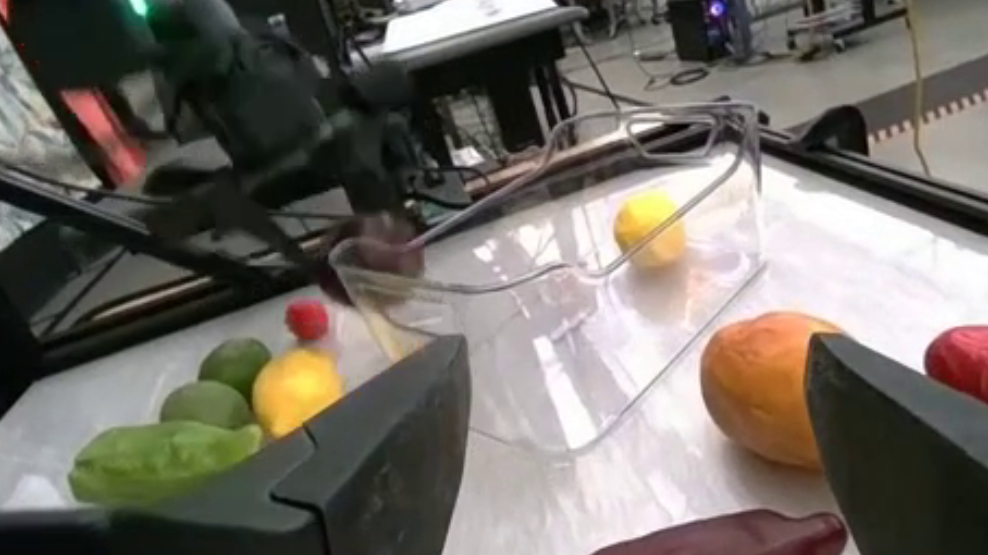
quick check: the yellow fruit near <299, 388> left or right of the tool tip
left
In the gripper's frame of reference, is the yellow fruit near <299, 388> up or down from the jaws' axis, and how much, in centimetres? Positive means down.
17.1
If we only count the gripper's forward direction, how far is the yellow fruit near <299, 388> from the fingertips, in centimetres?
27.2
